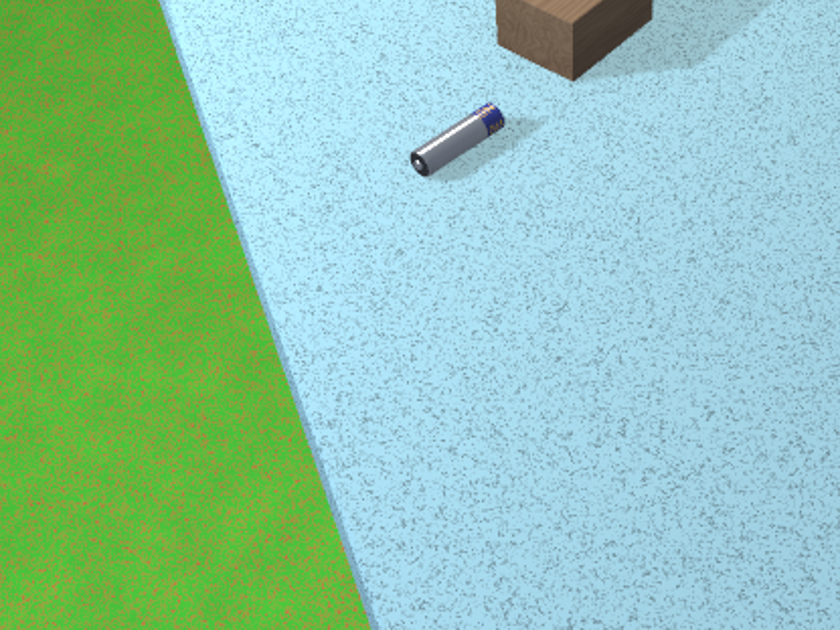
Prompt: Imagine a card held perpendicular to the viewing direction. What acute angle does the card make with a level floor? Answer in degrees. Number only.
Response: 44

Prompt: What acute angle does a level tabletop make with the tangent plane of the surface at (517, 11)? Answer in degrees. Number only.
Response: 89

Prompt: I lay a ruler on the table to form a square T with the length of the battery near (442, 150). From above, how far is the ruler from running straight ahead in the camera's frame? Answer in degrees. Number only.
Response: 42

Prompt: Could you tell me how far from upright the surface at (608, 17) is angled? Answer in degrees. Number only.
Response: 0

